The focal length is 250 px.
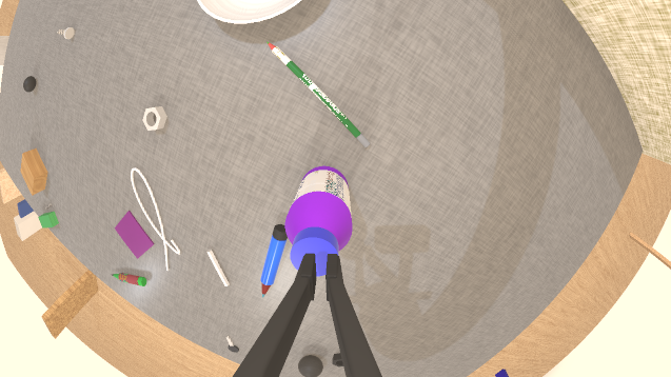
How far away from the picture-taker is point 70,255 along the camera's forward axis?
1.392 m

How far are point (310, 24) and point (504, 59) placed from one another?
0.211 m

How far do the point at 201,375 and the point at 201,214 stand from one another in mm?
2718

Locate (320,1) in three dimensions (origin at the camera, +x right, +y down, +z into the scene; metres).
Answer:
(-0.014, -0.182, 0.200)

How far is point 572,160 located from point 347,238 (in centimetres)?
34.3

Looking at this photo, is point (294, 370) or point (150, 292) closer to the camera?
point (150, 292)

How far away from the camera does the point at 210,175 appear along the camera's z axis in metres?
0.263

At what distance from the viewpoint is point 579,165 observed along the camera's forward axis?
24.9 cm

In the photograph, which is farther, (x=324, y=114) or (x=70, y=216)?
(x=70, y=216)

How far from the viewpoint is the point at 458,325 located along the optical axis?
0.348m

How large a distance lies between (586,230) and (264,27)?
0.566 m

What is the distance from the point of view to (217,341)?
371 millimetres

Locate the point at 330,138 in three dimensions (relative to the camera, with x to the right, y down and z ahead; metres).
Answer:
(-0.005, -0.050, 0.248)

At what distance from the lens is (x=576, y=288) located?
4.690 feet

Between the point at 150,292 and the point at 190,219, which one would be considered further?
the point at 150,292

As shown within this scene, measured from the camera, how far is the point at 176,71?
0.221 m

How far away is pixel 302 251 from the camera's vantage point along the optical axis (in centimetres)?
15.0
